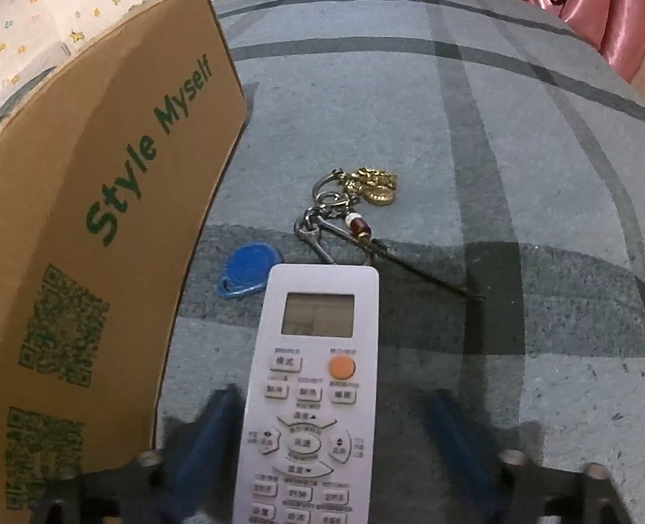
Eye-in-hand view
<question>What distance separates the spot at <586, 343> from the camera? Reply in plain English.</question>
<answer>From the viewpoint of this photo, the spot at <586, 343> is 104 mm away.</answer>
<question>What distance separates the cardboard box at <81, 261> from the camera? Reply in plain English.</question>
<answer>From the viewpoint of this photo, the cardboard box at <81, 261> is 82 mm away.</answer>
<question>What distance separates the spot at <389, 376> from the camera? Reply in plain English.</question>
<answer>From the viewpoint of this photo, the spot at <389, 376> is 114 mm away.</answer>
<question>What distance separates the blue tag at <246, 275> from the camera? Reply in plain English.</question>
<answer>From the viewpoint of this photo, the blue tag at <246, 275> is 144 mm away.</answer>
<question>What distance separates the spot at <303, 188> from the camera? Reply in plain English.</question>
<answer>From the viewpoint of this photo, the spot at <303, 188> is 173 mm away.</answer>
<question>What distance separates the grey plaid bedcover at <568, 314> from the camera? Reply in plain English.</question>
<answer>From the viewpoint of this photo, the grey plaid bedcover at <568, 314> is 112 mm away.</answer>
